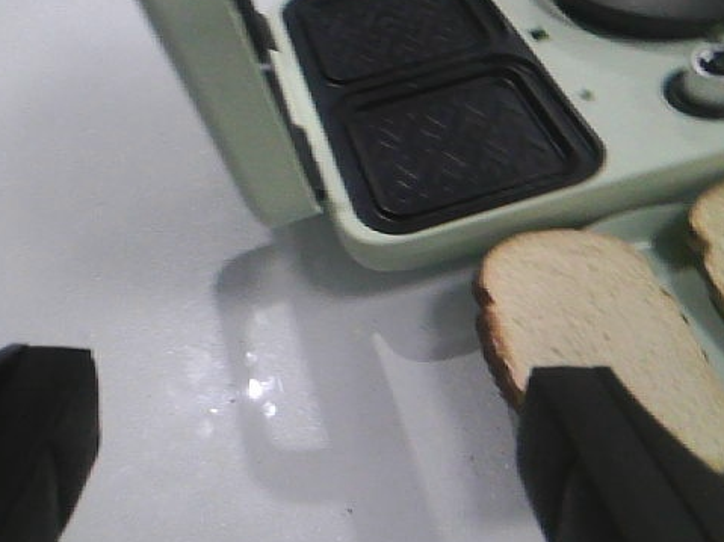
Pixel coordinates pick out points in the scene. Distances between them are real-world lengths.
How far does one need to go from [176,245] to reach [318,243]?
9.3cm

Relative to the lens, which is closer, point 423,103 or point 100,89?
point 423,103

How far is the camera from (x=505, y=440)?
0.372 metres

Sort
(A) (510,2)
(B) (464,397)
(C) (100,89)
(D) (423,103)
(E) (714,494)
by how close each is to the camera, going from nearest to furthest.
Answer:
(E) (714,494) < (B) (464,397) < (D) (423,103) < (A) (510,2) < (C) (100,89)

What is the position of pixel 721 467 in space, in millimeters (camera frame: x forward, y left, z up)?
(330, -152, -83)

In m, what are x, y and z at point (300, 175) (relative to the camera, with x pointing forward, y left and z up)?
(0.321, 0.027, 0.042)

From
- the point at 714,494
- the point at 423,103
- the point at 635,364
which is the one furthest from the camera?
the point at 423,103

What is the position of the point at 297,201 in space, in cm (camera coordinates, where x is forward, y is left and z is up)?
(33.4, 2.9, 3.2)

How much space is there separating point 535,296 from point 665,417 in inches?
3.01

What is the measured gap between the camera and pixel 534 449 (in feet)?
0.347

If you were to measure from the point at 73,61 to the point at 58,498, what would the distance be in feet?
1.953

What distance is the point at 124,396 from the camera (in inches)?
15.97

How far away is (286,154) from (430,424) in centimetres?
16.0

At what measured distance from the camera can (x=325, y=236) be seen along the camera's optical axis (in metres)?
0.461

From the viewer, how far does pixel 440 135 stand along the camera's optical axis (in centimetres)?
42.9

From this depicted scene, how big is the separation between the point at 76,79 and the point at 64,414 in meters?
0.567

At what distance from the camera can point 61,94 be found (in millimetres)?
583

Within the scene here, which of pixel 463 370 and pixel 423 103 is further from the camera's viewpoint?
pixel 423 103

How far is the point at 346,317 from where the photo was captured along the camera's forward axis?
1.388 feet

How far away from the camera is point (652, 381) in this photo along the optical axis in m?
0.353

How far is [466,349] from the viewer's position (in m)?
0.404

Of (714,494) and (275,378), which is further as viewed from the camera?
(275,378)

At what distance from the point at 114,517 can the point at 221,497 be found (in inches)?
2.11
